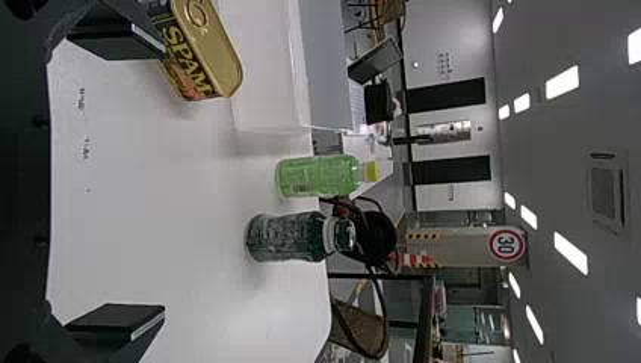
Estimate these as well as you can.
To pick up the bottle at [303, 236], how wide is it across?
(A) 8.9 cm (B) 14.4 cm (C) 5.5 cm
C

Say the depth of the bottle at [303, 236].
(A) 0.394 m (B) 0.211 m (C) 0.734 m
A

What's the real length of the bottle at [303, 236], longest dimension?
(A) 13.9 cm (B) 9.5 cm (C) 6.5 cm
A

